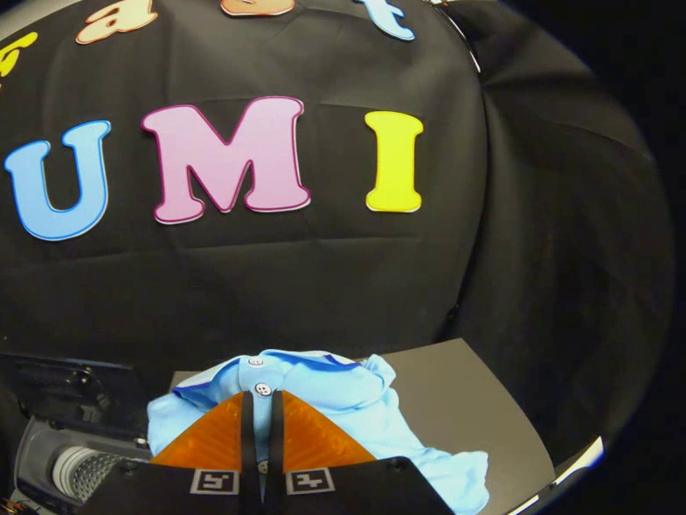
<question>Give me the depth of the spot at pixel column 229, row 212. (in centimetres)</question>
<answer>59.5 centimetres</answer>
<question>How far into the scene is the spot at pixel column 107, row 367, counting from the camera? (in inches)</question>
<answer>10.2 inches</answer>
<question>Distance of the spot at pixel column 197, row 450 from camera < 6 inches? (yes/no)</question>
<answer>yes</answer>
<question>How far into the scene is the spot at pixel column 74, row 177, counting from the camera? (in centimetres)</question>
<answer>40.7 centimetres</answer>
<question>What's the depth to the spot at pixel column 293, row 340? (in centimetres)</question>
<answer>77.1 centimetres</answer>
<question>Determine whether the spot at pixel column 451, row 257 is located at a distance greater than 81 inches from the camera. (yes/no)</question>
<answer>no</answer>
